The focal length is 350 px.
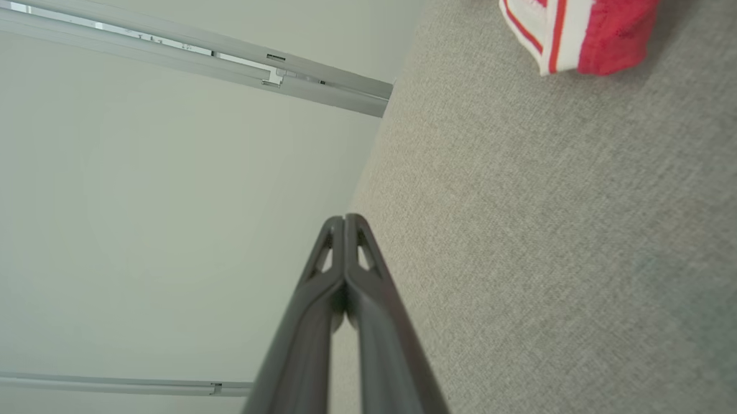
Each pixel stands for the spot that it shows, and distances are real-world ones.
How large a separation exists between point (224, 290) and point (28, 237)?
431 millimetres

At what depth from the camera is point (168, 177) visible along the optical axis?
2.220ft

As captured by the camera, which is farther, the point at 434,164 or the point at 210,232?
the point at 210,232

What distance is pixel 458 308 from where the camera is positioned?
0.684 ft

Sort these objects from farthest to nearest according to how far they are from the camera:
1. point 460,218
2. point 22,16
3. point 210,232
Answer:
point 210,232 → point 22,16 → point 460,218

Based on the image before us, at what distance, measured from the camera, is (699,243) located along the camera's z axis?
0.12 m

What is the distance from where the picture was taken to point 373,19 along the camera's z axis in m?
0.61

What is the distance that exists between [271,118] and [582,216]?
24.00 inches

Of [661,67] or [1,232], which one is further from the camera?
[1,232]

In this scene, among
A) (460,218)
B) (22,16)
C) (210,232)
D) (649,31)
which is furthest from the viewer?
(210,232)

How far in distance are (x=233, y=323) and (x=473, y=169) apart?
0.88 metres

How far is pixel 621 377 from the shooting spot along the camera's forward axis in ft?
0.43

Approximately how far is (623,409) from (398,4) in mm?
640

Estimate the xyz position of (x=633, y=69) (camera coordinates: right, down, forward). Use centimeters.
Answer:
(10.0, -5.3, 14.0)

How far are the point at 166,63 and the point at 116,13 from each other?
102 millimetres

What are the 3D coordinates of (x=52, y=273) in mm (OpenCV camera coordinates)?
(-712, 153, 719)

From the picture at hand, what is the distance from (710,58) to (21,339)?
124.6cm

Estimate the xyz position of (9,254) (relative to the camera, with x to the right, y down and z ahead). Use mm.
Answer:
(-777, 105, 675)

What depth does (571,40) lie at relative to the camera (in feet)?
0.46

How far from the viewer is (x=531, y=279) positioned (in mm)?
168

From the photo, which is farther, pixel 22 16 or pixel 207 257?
pixel 207 257

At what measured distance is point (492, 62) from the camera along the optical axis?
21.6cm

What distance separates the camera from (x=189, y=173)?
26.92 inches
